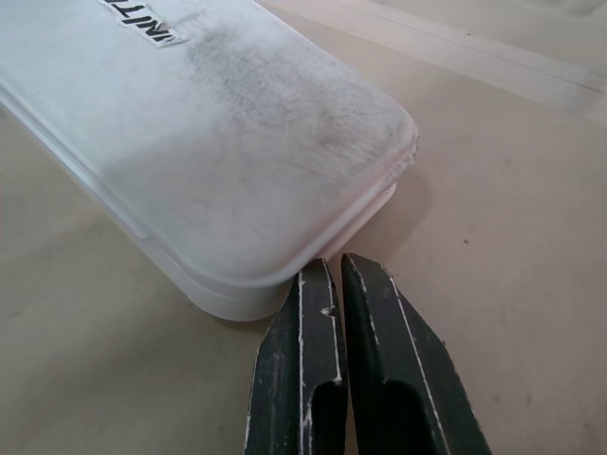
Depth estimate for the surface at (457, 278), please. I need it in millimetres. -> 110mm
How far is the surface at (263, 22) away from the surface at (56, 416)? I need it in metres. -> 0.129m
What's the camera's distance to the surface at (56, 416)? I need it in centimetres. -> 8.5cm
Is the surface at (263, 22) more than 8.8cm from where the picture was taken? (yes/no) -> yes
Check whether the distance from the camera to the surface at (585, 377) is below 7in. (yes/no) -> yes
